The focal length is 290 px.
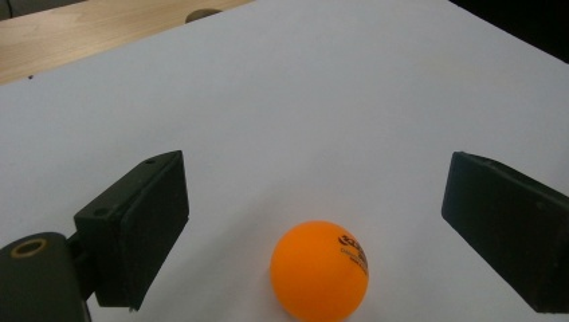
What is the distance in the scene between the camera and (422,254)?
6.14 inches

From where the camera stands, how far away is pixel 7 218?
0.438 feet

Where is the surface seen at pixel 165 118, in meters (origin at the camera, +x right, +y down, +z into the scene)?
(-0.073, -0.026, 0.179)

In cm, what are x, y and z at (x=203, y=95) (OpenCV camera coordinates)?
(-5.4, -4.4, 19.5)

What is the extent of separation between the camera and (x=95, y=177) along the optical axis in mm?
150

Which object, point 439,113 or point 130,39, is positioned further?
point 130,39

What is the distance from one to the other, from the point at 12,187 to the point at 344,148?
17.9 centimetres

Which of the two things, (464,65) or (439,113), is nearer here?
(439,113)

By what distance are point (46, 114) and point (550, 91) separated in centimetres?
39.7

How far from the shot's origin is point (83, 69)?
0.628 feet

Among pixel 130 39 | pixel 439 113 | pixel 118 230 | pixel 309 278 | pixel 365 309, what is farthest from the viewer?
pixel 130 39

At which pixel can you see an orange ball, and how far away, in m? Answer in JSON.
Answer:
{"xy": [320, 270], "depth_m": 0.107}

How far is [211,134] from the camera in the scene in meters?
0.177

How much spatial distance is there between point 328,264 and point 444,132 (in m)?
0.159

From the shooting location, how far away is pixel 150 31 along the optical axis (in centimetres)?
26.0

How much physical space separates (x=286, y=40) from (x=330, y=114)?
3.38 inches

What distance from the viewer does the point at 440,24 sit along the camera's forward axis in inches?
11.97

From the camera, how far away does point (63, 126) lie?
165mm
